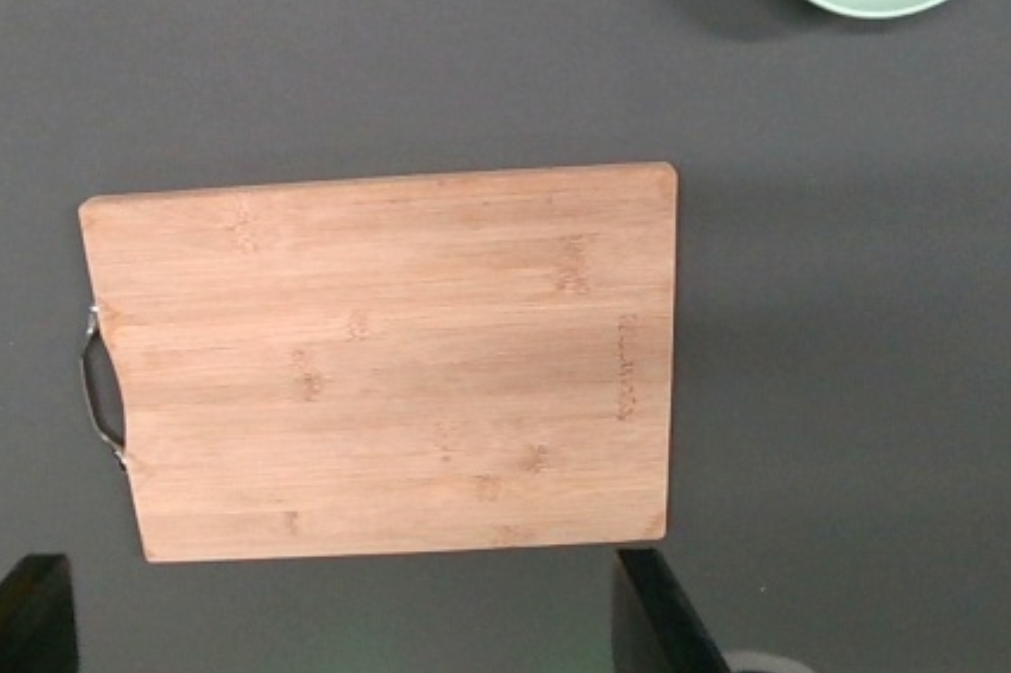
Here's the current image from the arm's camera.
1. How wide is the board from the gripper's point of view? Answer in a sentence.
The span of the board from edge to edge is 0.323 metres.
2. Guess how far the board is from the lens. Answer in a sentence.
The distance from the camera to the board comes out to 0.534 metres.
